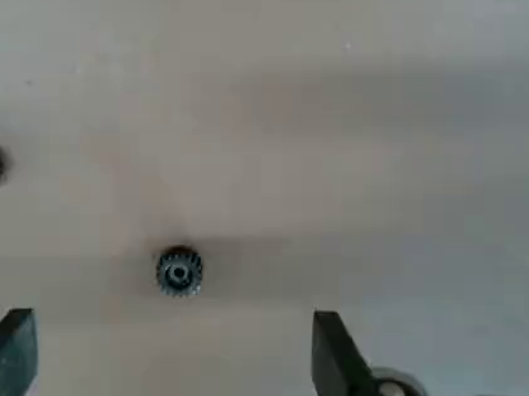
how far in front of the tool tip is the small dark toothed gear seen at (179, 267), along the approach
Approximately 0.073 metres.

